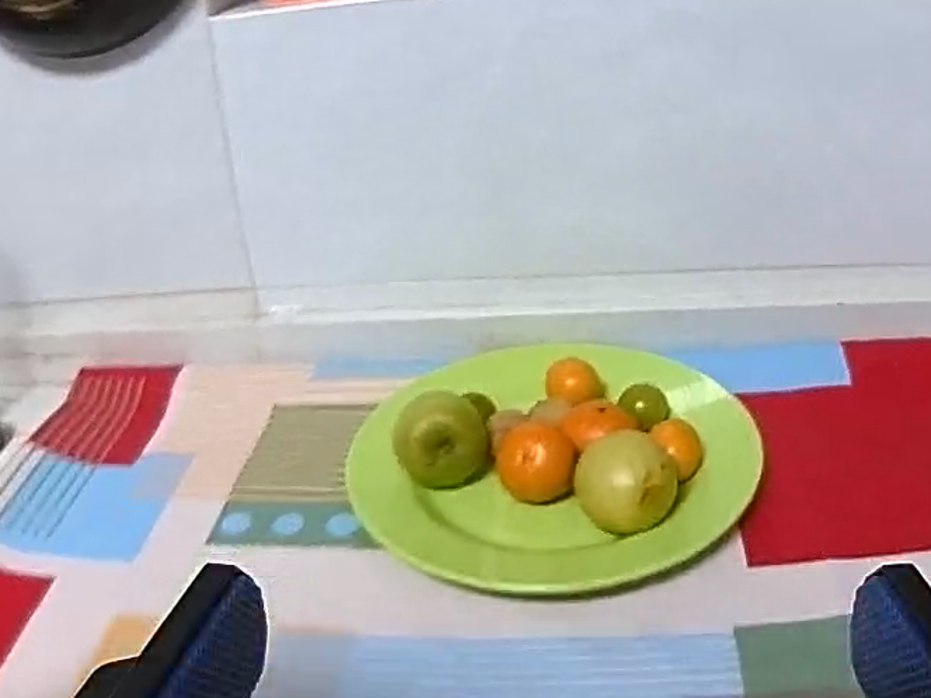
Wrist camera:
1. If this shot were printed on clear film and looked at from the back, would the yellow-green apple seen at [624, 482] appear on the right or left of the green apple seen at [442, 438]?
left
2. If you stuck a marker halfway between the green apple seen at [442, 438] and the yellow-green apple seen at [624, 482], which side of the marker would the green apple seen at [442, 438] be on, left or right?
left
